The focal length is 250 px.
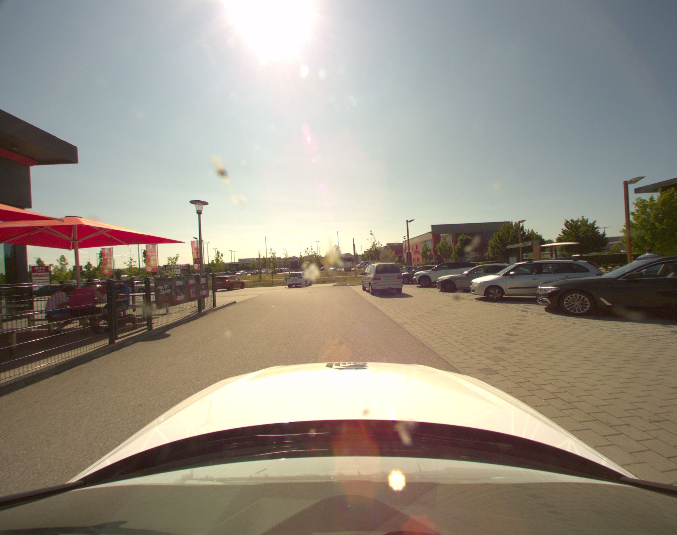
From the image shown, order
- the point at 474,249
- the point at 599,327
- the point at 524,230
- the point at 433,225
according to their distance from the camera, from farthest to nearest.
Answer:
the point at 433,225 > the point at 474,249 > the point at 524,230 > the point at 599,327

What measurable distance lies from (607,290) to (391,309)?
5.65 m

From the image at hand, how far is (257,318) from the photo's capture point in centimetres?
793

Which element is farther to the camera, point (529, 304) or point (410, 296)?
point (410, 296)

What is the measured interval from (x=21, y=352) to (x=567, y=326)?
11.2 metres

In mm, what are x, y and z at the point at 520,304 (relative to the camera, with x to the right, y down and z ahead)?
(6034, 1309, 8634)

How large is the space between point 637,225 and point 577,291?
15.0m

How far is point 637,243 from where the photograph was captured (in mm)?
15485

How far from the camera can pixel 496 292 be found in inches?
385

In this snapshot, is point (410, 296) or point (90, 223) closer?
point (90, 223)

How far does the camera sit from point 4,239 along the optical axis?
7089 mm

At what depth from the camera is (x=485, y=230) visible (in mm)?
72125

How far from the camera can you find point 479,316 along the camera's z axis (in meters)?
7.16

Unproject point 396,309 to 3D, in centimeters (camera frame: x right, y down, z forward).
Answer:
(191, 153, 901)

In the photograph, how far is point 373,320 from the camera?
734 cm

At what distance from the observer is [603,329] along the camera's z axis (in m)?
5.34

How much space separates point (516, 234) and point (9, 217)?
39.2 m

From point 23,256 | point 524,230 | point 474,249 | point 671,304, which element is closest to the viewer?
point 671,304

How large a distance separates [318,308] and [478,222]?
75179mm

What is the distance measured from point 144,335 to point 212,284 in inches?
167

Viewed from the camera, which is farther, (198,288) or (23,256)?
(23,256)

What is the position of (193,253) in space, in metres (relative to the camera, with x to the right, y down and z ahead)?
(-20.31, -1.76, 34.47)

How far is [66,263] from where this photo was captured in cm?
3900
